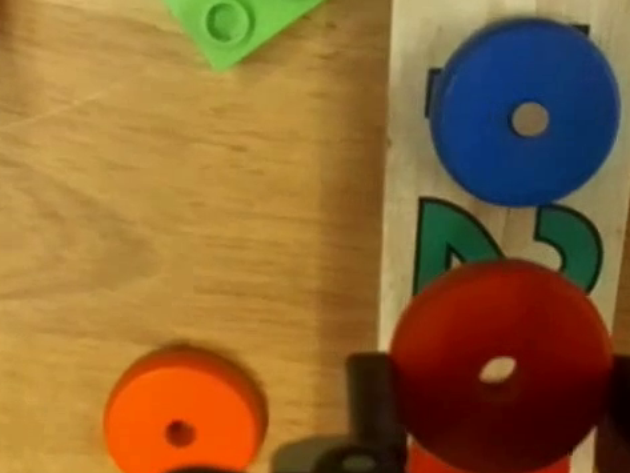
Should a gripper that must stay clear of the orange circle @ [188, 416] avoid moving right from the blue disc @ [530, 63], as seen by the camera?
No
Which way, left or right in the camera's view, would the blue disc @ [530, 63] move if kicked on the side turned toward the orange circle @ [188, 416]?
Right
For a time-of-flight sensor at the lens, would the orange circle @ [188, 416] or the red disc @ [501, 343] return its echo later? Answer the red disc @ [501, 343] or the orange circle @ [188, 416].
The orange circle
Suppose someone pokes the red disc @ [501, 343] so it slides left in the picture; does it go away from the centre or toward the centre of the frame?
Toward the centre
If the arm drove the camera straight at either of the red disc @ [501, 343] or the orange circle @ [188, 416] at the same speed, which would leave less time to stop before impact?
The red disc
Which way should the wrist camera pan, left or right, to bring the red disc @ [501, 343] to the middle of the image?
Right
